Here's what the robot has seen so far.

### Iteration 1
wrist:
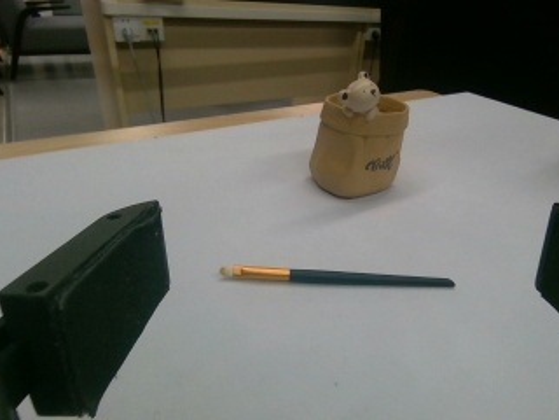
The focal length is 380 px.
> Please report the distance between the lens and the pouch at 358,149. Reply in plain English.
From the viewpoint of this photo, the pouch at 358,149 is 31.1 cm away.
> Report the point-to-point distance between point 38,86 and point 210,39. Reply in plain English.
The segment joining point 38,86 and point 210,39 has a length of 207.1 cm.

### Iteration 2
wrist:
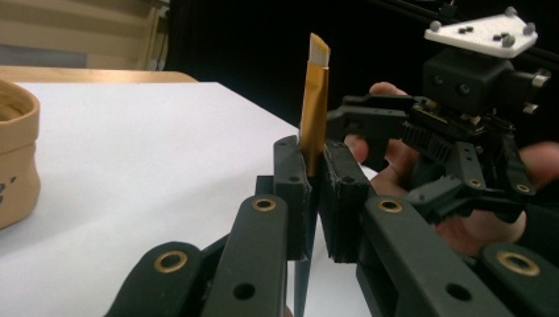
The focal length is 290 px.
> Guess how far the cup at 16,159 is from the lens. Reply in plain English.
The distance between the lens and the cup at 16,159 is 16.1 cm.
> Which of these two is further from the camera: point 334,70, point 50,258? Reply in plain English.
Depth comparison of point 334,70 and point 50,258: the farther is point 334,70.
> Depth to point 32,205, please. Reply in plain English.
Point 32,205 is at a depth of 18.7 cm.
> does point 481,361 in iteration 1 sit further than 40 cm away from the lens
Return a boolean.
false
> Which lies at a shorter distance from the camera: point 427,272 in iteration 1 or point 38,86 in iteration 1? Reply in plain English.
Comparing point 427,272 in iteration 1 with point 38,86 in iteration 1, the nearer to the camera is point 427,272 in iteration 1.
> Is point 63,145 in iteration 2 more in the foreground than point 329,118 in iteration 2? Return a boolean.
false
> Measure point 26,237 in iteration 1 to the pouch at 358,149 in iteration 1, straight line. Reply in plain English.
The distance of point 26,237 in iteration 1 from the pouch at 358,149 in iteration 1 is about 25.1 cm.
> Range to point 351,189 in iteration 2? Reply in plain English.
The distance between the camera and point 351,189 in iteration 2 comes out to 8.0 cm.
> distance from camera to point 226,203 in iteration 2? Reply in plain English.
The photo places point 226,203 in iteration 2 at a depth of 28.3 cm.
